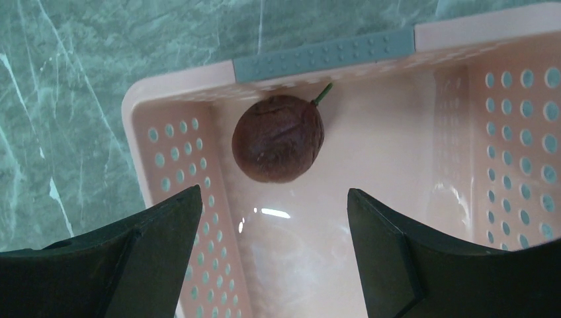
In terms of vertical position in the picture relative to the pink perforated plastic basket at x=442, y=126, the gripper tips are further down.
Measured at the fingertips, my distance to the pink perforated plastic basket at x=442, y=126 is 133 millimeters.
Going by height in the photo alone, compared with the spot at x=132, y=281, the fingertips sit higher.
